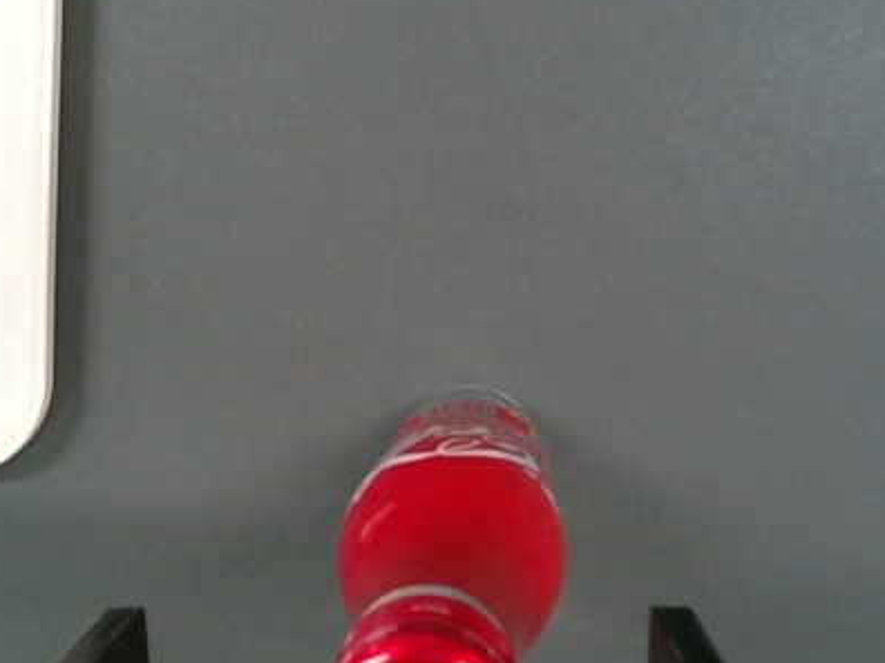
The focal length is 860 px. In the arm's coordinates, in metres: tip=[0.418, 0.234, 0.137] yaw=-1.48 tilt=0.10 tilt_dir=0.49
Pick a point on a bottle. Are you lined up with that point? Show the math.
Bottle: pixel (448, 637)
Where the gripper would land: (389, 624)
Gap right in the image ≈ 0.011 m
Gap up in the image ≈ 0.005 m
Image right, in the arm's axes = (cos(yaw), sin(yaw)) = (cos(-1.48), sin(-1.48)) = (0.091, -0.996)
Image up, in the arm's axes = (-sin(yaw), cos(yaw)) = (0.996, 0.091)
Move = gap right × image right + gap up × image up = 0.011 × (0.091, -0.996) + 0.005 × (0.996, 0.091) = (0.006, -0.011) m
Target = tip + move = (0.418, 0.234) + (0.006, -0.011) = (0.424, 0.223) m
Distance to move = √(0.006² + (-0.011)²) = 0.013 m
Lined up (within 0.02 m)? 0.013 < 0.02, so yes
